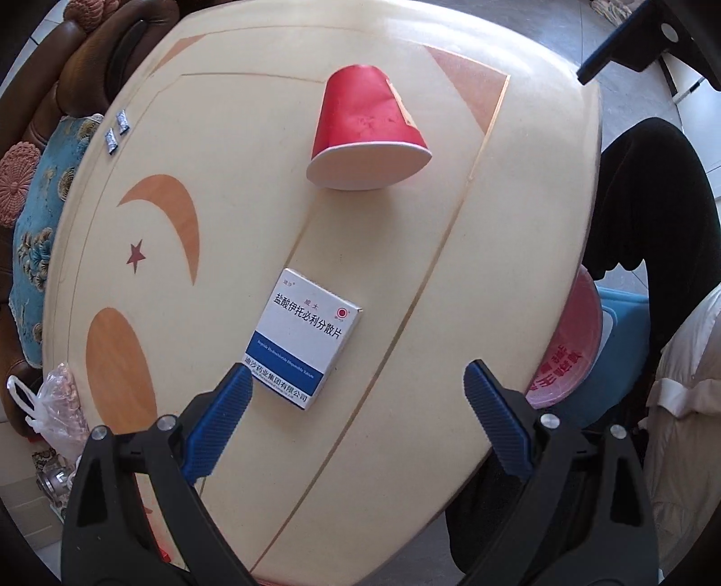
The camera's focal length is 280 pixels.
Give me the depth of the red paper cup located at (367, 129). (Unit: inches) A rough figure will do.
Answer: ~6 inches
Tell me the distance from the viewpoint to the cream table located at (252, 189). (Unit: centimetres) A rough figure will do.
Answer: ~22 centimetres
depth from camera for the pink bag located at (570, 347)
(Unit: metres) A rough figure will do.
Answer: ~0.41 metres
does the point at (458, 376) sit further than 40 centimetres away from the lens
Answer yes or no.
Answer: No
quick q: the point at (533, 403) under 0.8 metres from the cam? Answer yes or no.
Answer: Yes
